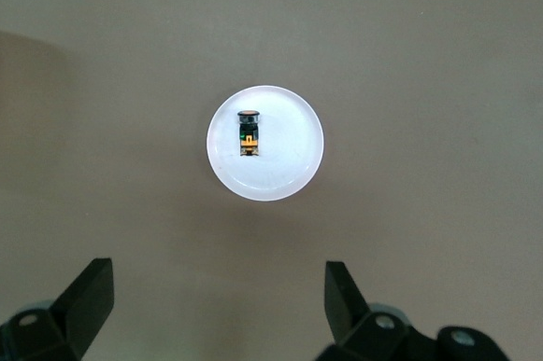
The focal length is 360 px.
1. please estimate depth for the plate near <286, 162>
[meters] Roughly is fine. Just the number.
0.59
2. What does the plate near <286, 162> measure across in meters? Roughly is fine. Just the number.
0.18
